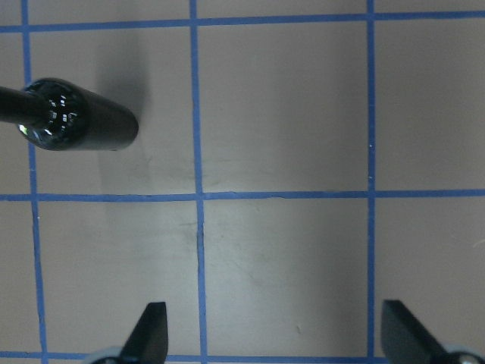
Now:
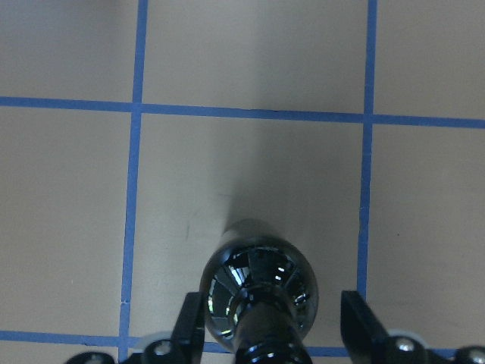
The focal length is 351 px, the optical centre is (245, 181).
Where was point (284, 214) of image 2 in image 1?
[137, 100]
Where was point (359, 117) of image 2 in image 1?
[188, 22]
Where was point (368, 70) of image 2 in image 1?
out of view
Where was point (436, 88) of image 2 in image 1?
out of view
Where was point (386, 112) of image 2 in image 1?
[208, 16]
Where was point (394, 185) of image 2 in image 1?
[217, 72]
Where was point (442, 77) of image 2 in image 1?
out of view
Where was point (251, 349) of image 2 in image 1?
out of view
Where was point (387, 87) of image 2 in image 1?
out of view
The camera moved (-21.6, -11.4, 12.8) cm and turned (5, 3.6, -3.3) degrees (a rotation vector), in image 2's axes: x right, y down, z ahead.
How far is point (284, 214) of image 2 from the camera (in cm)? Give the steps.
Match in image 1: (137, 100)
Lens distortion: small
Without the rotation = (137, 100) rotated by (-5, -3.6, 3.3) degrees = (118, 124)
Parallax in x = 118 − 284 = -166 px
Pixels from centre = 118 − 245 = -127 px
Depth = (focal length × move right − pixels from centre × move ahead) / parallax = (351 × (-21.6) − (-127) × 12.8) / (-166) = (-7581.6 − (-1625.6)) / (-166) = -5956 / (-166) = 35.9 cm
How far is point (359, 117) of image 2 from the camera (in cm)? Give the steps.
Match in image 1: (188, 22)
Lens distortion: small
Without the rotation = (188, 22) rotated by (-5, -3.6, 3.3) degrees = (176, 53)
Parallax in x = 176 − 359 = -183 px
Pixels from centre = 176 − 245 = -69 px
Depth = (focal length × move right − pixels from centre × move ahead) / parallax = (351 × (-21.6) − (-69) × 12.8) / (-183) = (-7581.6 − (-883.2)) / (-183) = -6698.4 / (-183) = 36.6 cm
